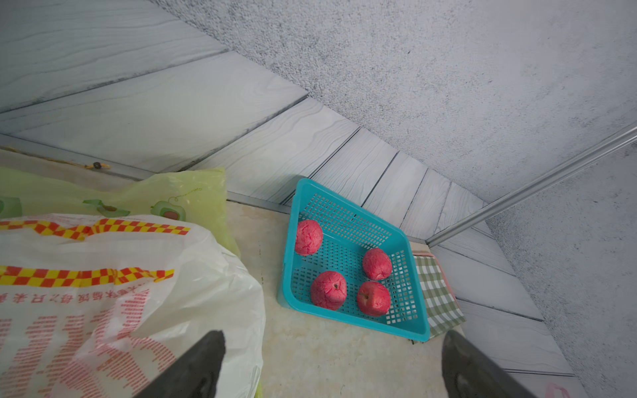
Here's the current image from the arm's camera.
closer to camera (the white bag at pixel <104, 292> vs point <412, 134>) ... the white bag at pixel <104, 292>
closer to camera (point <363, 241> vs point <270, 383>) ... point <270, 383>
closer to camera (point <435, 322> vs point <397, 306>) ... point <397, 306>
